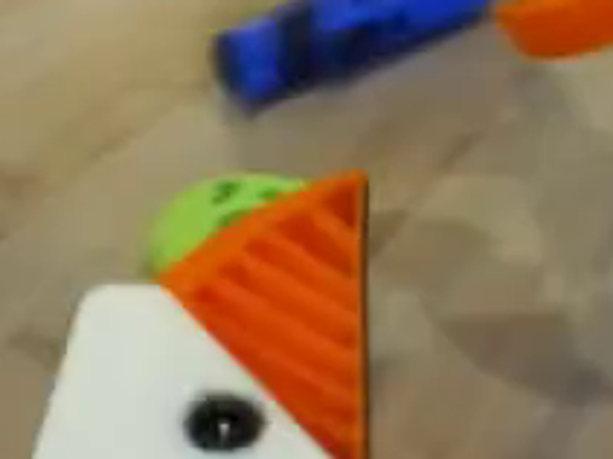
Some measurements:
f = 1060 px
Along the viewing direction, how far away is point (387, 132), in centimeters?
About 54.5 cm.

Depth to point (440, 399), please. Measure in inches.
Close to 16.4 in.

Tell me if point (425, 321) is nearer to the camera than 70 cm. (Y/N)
Y

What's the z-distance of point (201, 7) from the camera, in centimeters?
It's 62.0 cm away.

